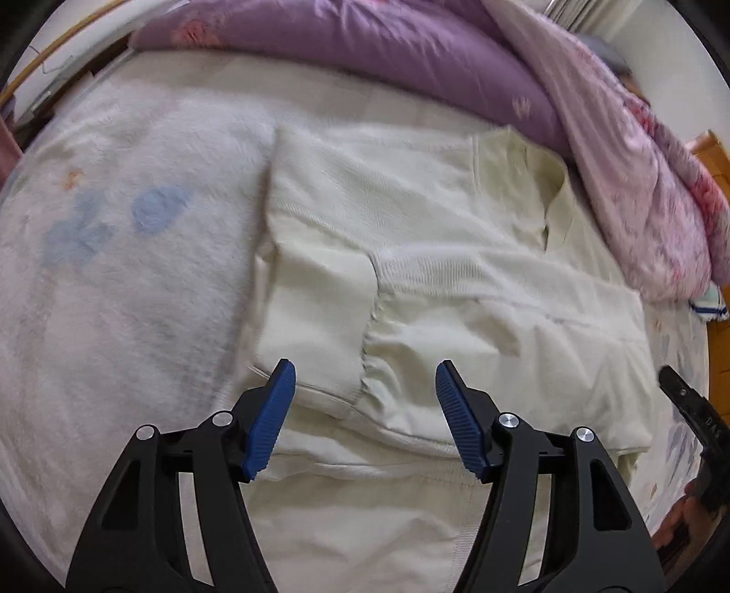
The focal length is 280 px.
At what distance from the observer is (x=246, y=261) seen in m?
0.18

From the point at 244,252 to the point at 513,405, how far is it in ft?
0.74

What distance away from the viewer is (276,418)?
0.09 metres

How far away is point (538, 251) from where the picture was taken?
9.87 inches

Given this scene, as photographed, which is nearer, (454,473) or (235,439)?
(235,439)

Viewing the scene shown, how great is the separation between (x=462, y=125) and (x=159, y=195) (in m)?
0.34

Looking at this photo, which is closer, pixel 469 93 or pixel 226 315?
pixel 226 315

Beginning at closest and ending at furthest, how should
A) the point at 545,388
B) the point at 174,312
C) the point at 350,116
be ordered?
the point at 174,312
the point at 545,388
the point at 350,116

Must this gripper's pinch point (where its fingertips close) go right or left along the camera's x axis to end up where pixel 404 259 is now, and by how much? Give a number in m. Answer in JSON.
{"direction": "right", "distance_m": 0.028}

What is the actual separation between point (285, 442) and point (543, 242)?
301 millimetres

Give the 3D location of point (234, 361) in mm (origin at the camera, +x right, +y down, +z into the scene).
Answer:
(-81, 42, 157)

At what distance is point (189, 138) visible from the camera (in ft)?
0.65

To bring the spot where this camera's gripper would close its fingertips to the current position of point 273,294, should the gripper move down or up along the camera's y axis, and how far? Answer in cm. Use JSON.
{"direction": "up", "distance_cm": 3.5}

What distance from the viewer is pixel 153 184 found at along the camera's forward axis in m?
0.17

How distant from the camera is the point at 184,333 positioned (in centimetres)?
15.3

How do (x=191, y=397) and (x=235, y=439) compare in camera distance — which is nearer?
(x=235, y=439)

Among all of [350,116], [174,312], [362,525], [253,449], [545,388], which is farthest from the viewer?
[350,116]

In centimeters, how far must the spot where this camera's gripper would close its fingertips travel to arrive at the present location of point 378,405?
3.8

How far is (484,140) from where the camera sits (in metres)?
0.28

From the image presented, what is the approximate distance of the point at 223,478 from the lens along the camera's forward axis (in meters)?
0.05

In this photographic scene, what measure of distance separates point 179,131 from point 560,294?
419 millimetres

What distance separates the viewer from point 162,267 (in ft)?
0.52

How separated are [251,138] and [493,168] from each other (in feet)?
0.85

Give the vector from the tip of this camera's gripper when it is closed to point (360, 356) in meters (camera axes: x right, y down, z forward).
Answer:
(-0.002, 0.001, 0.030)

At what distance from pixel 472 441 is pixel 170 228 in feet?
0.73

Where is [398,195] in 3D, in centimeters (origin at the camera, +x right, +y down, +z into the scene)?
(2.9, -8.4, 22.7)

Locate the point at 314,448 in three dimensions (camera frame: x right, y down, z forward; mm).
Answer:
(-29, 89, 142)
